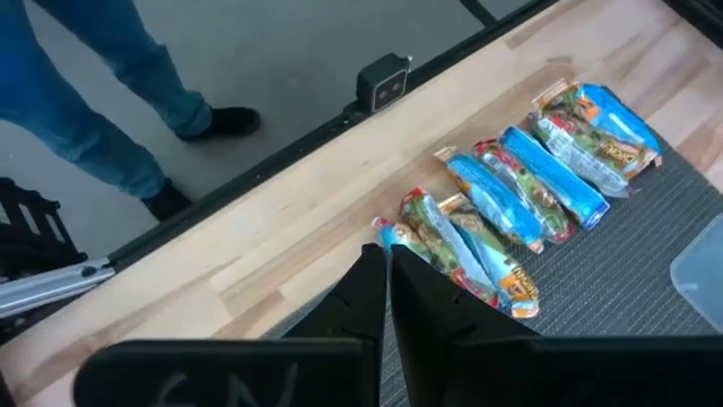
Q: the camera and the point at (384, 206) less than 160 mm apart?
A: No.
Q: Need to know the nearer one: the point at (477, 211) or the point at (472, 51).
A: The point at (477, 211).
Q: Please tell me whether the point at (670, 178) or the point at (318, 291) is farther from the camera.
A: The point at (670, 178).
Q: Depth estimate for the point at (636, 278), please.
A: Approximately 365 mm.
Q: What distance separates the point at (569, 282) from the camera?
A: Approximately 359 mm.
